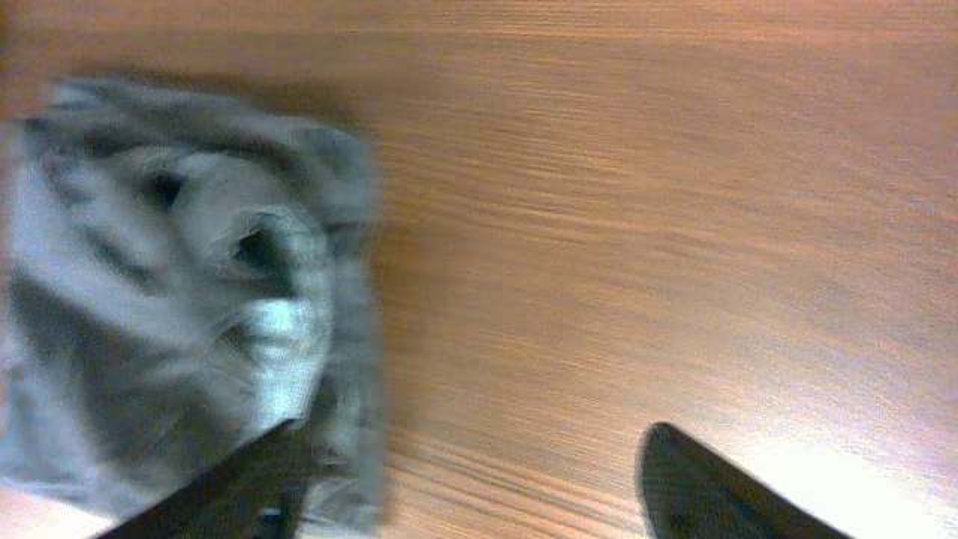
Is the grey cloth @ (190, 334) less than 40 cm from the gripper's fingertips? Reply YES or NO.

YES

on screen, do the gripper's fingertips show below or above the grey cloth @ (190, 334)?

below

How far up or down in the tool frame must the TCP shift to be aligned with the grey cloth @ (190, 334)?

7.1 cm down

